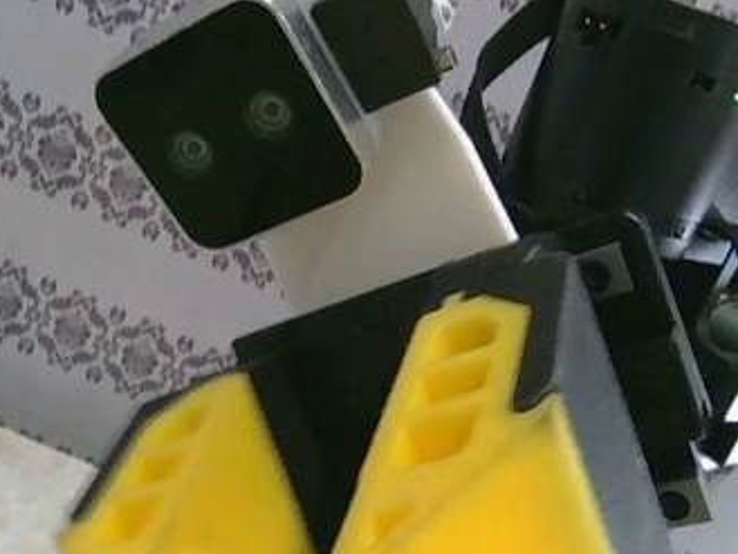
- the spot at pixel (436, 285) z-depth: 0.156 meters
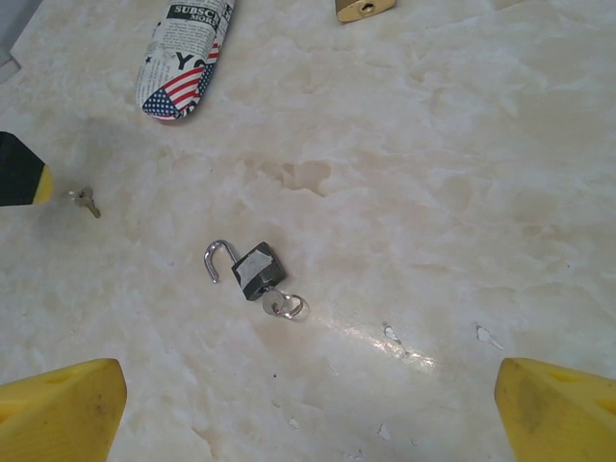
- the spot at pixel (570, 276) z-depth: 0.204 meters
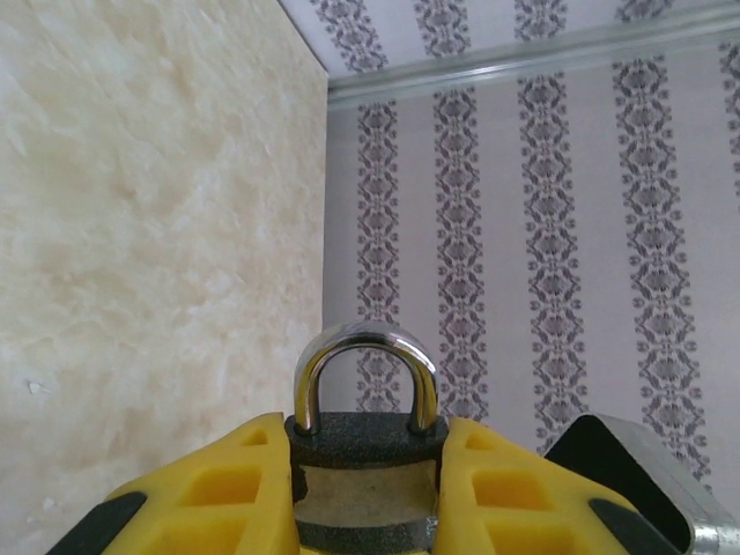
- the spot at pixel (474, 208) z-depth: 0.713 meters
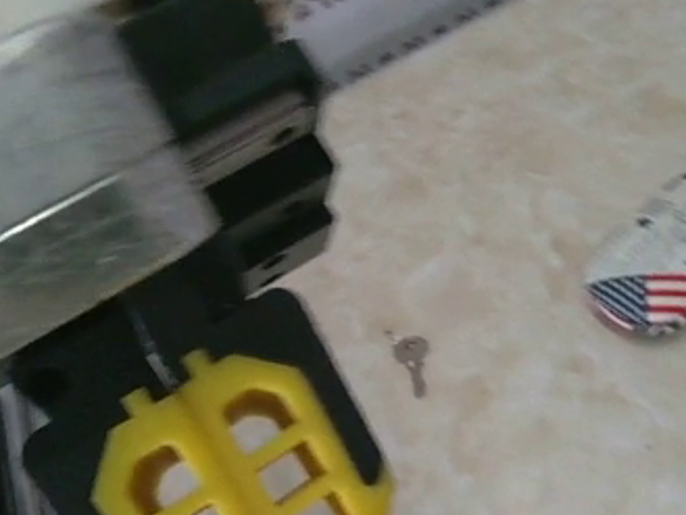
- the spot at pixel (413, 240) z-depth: 0.536 meters
